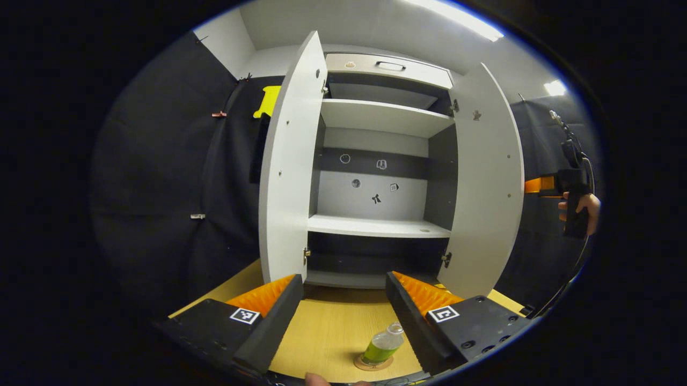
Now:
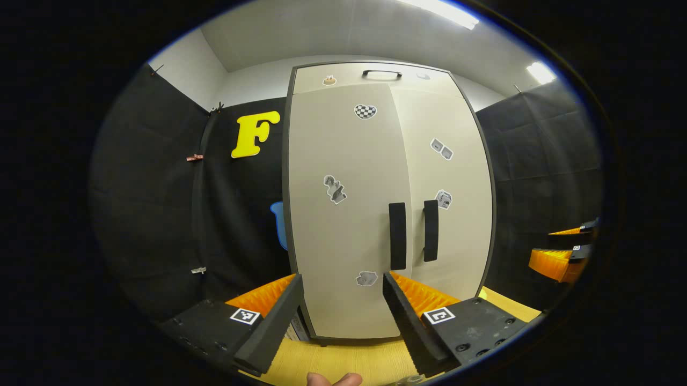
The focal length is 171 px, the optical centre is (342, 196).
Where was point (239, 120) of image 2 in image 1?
[265, 88]
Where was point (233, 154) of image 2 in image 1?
[254, 115]
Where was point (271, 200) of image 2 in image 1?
hidden
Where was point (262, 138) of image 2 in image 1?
hidden
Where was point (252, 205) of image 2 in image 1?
hidden
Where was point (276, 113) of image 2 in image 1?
hidden
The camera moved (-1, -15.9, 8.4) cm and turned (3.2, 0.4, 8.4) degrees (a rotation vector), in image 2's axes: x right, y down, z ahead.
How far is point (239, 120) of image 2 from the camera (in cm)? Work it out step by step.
In image 1: (265, 88)
Lens distortion: too large to triangulate
Depth ≈ 83.1 cm
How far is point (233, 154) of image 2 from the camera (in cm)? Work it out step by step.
In image 1: (254, 115)
Lens distortion: too large to triangulate
Depth ≈ 80.1 cm
